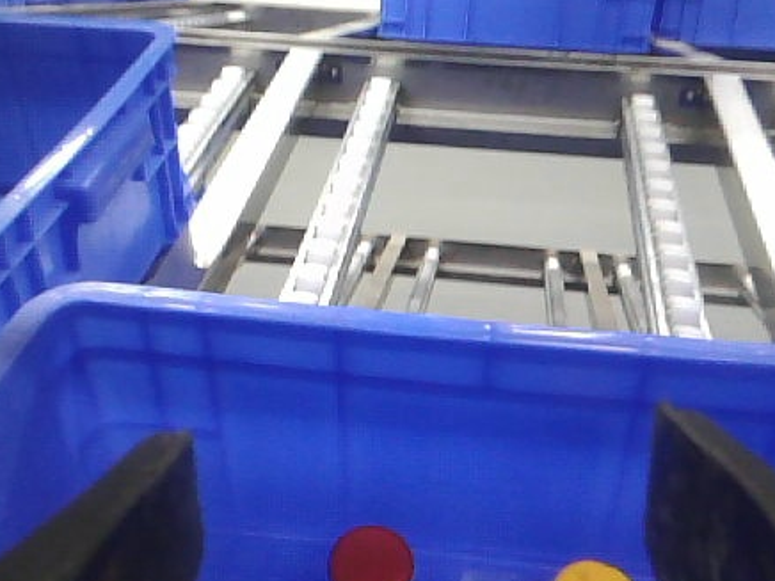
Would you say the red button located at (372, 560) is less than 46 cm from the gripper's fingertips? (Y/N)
Y.
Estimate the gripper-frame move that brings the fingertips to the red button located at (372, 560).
1.7 cm to the left; 19.5 cm down; 21.6 cm forward.
